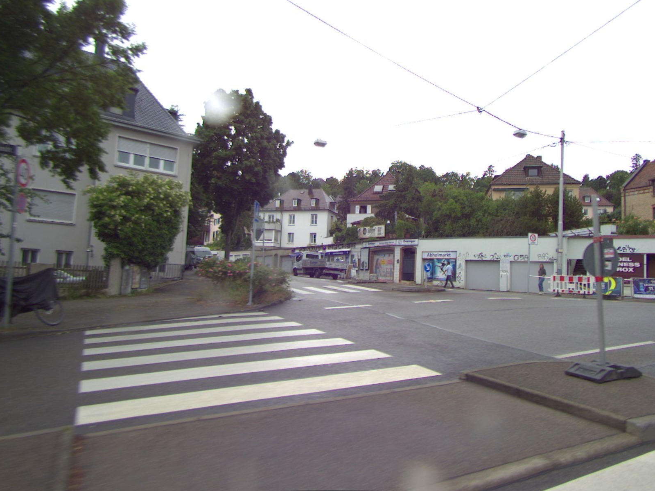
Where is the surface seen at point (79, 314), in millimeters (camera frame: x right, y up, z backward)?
(-6110, -1636, -10035)

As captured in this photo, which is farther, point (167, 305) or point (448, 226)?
point (448, 226)

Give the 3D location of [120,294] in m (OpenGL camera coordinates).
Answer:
(-7.88, -1.82, -15.50)

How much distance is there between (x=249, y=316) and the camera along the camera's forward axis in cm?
932

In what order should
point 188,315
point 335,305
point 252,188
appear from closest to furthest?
point 188,315
point 335,305
point 252,188

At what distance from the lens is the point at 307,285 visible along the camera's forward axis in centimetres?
1948

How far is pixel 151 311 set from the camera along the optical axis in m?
10.2

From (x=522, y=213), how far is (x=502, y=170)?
657 inches

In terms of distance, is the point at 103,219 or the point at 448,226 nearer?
the point at 103,219

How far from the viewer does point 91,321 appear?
8945 mm

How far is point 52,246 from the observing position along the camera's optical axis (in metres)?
20.2

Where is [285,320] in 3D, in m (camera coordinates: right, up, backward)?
(-0.91, -1.58, -8.88)

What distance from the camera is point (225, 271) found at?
13.5m

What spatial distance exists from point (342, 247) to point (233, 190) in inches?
525

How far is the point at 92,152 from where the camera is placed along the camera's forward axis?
1153 cm

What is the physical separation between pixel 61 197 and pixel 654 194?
5556cm

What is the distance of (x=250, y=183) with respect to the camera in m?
28.8

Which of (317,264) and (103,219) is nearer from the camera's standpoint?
(103,219)

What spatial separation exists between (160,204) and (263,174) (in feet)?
42.3

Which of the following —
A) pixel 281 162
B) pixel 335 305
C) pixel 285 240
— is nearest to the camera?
pixel 335 305

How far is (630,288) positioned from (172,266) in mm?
23249

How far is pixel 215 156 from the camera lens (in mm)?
28099

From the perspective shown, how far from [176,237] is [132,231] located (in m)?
6.66
